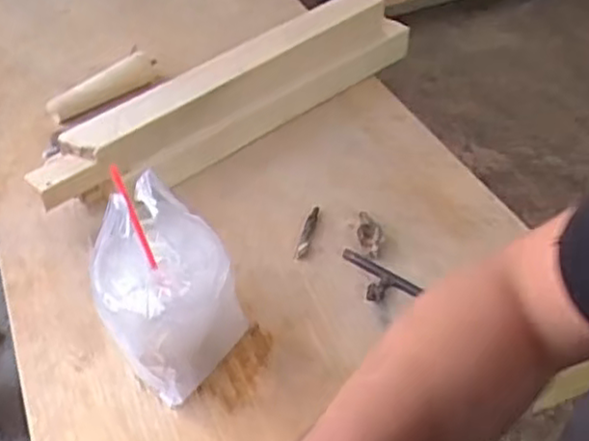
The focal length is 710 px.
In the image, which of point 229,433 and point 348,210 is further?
point 348,210

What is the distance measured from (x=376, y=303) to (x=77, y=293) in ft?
1.120

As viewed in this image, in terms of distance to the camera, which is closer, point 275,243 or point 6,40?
point 275,243

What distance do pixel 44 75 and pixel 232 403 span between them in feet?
2.416

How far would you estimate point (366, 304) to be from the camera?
0.788 metres

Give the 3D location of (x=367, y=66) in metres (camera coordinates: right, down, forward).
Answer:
(0.110, -0.232, 1.071)

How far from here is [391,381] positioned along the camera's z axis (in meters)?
0.384

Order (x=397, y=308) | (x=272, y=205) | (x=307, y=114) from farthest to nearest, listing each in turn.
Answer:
(x=307, y=114)
(x=272, y=205)
(x=397, y=308)

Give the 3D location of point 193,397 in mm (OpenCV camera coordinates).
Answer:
(-100, 174, 701)

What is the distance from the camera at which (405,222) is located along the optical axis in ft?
2.920

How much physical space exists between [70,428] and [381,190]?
1.558 feet

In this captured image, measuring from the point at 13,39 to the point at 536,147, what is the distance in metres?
1.552

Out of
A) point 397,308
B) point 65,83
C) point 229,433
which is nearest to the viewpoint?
point 229,433

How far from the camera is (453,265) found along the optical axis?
84.4cm

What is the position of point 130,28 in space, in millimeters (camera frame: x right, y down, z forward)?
(-327, -385, 1379)

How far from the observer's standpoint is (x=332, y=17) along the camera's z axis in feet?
3.467

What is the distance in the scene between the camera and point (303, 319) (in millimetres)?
773

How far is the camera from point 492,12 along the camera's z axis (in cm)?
258.2

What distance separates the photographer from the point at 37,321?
0.780m

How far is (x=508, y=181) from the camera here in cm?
210.4

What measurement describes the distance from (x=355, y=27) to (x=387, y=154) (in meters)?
0.197

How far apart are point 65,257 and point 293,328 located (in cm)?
30.1

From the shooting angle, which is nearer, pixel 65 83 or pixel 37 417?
pixel 37 417
